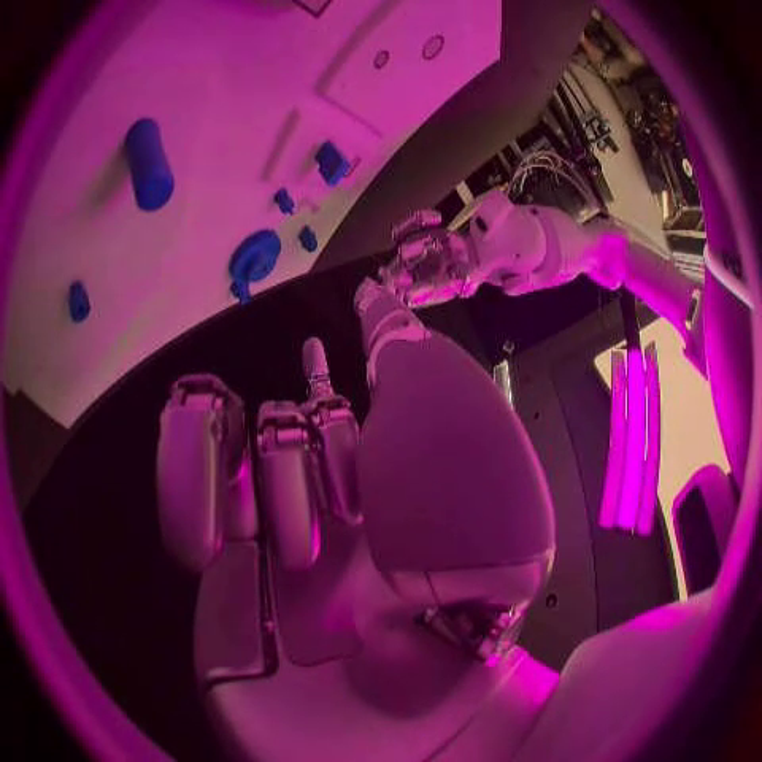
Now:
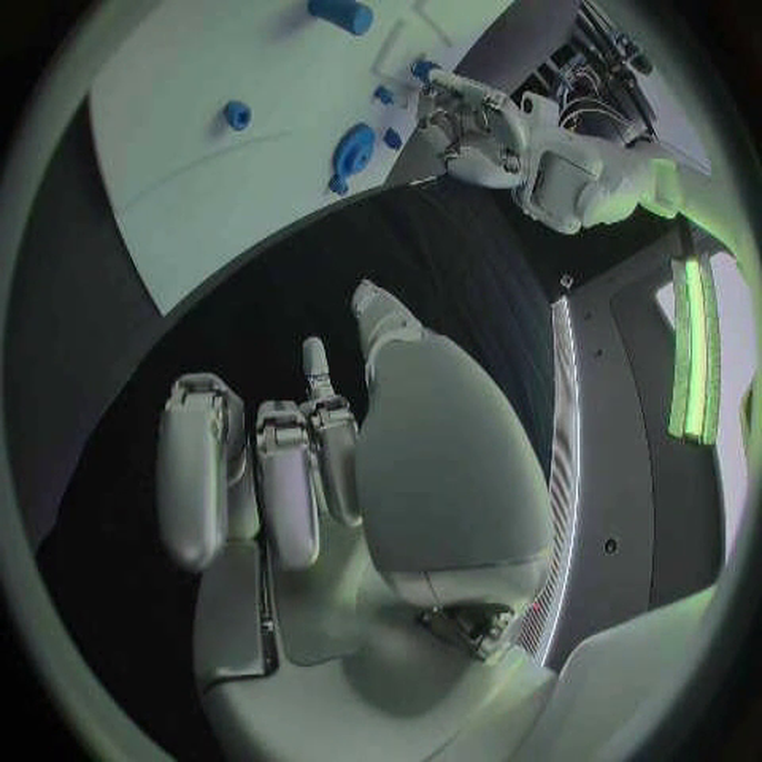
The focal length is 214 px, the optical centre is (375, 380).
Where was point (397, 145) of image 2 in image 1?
[314, 246]
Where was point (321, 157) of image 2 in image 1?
[214, 270]
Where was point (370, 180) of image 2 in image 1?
[289, 271]
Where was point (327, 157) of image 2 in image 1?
[222, 268]
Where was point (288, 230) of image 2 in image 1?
[189, 333]
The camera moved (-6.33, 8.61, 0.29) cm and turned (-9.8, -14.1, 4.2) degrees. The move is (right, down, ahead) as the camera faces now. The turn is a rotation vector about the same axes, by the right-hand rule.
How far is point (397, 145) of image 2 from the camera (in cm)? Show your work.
Same point in image 1: (314, 246)
Lens distortion: too large to triangulate
Estimated depth ≈ 22.7 cm
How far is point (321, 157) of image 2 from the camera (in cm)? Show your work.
Same point in image 1: (214, 270)
Lens distortion: too large to triangulate
Estimated depth ≈ 17.8 cm
